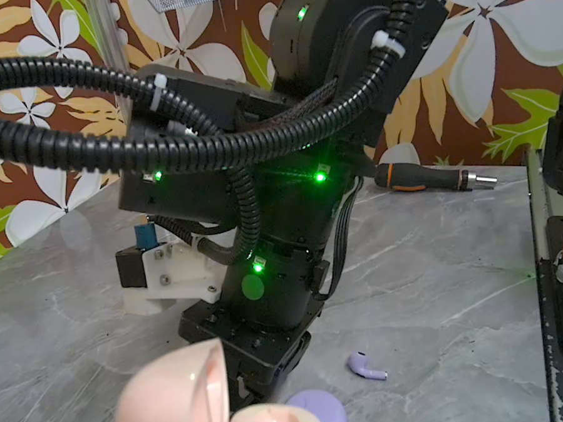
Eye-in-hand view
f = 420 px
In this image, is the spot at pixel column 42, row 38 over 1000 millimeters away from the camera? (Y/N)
N
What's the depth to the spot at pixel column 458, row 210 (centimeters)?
53.5 centimeters
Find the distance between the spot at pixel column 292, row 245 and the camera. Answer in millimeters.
231 millimeters
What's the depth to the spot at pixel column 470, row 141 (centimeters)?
67.3 centimeters
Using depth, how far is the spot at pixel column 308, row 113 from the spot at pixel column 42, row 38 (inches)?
28.8 inches
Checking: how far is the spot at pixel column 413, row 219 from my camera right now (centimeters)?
53.6 centimeters
